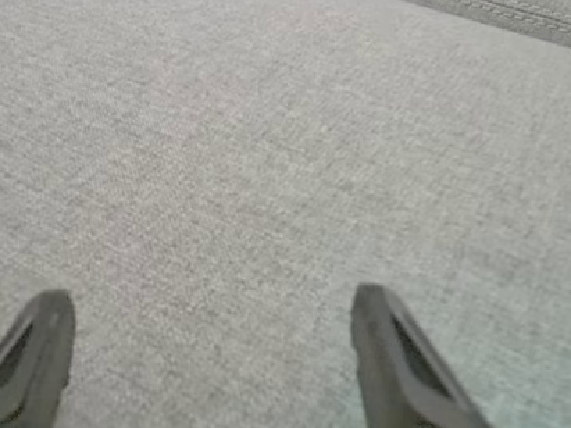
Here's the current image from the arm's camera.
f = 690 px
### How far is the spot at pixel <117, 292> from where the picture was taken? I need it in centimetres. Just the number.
12.0

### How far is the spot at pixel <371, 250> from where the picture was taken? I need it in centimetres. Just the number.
14.0

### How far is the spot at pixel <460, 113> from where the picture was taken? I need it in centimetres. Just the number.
19.5

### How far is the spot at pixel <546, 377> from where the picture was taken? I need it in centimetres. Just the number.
12.0

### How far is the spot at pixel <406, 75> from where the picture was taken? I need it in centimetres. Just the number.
21.1

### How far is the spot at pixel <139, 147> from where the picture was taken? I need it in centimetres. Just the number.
15.7

